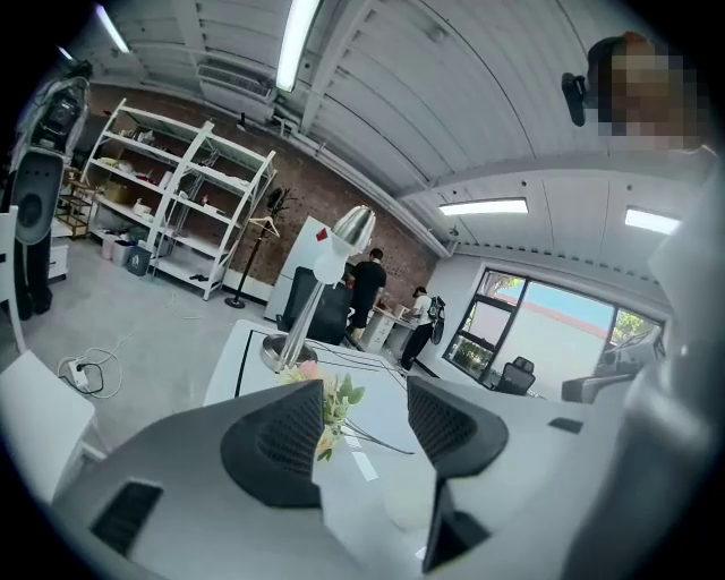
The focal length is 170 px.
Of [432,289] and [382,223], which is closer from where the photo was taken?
[382,223]

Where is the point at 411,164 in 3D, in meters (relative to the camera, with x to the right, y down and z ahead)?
(0.664, -1.830, 2.051)

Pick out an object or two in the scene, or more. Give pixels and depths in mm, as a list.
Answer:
- flowers [331,398]: 223 mm

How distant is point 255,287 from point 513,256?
4.455 meters

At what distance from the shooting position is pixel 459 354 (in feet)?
9.989

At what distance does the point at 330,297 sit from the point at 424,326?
2162 mm

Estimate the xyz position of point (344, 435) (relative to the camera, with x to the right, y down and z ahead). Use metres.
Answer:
(-0.038, 0.269, 0.266)

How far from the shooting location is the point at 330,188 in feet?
8.358

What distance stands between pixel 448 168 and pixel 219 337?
319.9cm

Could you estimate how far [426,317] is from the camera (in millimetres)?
2898

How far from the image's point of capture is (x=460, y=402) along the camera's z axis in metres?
0.072

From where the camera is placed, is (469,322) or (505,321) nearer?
(505,321)

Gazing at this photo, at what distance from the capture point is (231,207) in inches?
77.05

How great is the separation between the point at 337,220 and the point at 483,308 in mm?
3238

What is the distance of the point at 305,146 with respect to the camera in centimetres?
198.0

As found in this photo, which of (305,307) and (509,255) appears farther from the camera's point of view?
(509,255)

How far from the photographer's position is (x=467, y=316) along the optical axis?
3180mm

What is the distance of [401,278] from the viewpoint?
367.7 cm
